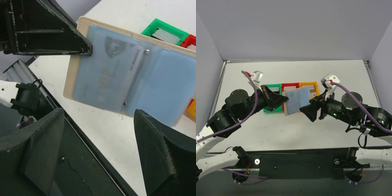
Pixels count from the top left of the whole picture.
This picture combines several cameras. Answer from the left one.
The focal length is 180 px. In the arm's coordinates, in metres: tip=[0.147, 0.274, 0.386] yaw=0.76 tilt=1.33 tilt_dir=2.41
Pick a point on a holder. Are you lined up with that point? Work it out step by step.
Holder: at (139, 77)
Going straight down, the gripper lands at: (141, 157)
Offset right in the image ≈ 0.034 m
Offset up in the image ≈ 0.053 m
Image right, in the arm's axes = (cos(yaw), sin(yaw)) = (cos(0.76), sin(0.76)) = (0.725, 0.689)
Image up, in the arm's axes = (-sin(yaw), cos(yaw)) = (-0.689, 0.725)
Move = offset right × image right + offset up × image up = 0.034 × (0.725, 0.689) + 0.053 × (-0.689, 0.725) = (-0.012, 0.062) m
Goal = tip + move = (0.147, 0.274) + (-0.012, 0.062) = (0.135, 0.336) m
Distance to move = √((-0.012)² + 0.062²) = 0.063 m
Lined up (within 0.02 m)? 0.063 ≥ 0.02, so no
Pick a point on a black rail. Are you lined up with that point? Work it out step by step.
Black rail: at (105, 163)
Going straight down, the gripper lands at: (141, 157)
Offset right in the image ≈ -0.101 m
Offset up in the image ≈ -0.015 m
Image right, in the arm's axes = (cos(yaw), sin(yaw)) = (cos(0.76), sin(0.76)) = (0.725, 0.689)
Image up, in the arm's axes = (-sin(yaw), cos(yaw)) = (-0.689, 0.725)
Move = offset right × image right + offset up × image up = -0.101 × (0.725, 0.689) + (-0.015) × (-0.689, 0.725) = (-0.063, -0.080) m
Goal = tip + move = (0.147, 0.274) + (-0.063, -0.080) = (0.084, 0.194) m
Distance to move = √((-0.063)² + (-0.080)²) = 0.102 m
Lined up (within 0.02 m)? 0.102 ≥ 0.02, so no
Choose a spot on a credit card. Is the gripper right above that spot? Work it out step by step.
Credit card: at (112, 68)
Going straight down, the gripper lands at: (141, 157)
Offset right in the image ≈ 0.006 m, ignoring height (the point only appears left of the landing spot because of the viewpoint)
Offset up in the image ≈ 0.061 m
Image right, in the arm's axes = (cos(yaw), sin(yaw)) = (cos(0.76), sin(0.76)) = (0.725, 0.689)
Image up, in the arm's axes = (-sin(yaw), cos(yaw)) = (-0.689, 0.725)
Move = offset right × image right + offset up × image up = 0.006 × (0.725, 0.689) + 0.061 × (-0.689, 0.725) = (-0.038, 0.048) m
Goal = tip + move = (0.147, 0.274) + (-0.038, 0.048) = (0.109, 0.322) m
Distance to move = √((-0.038)² + 0.048²) = 0.061 m
Lined up (within 0.02 m)? 0.061 ≥ 0.02, so no
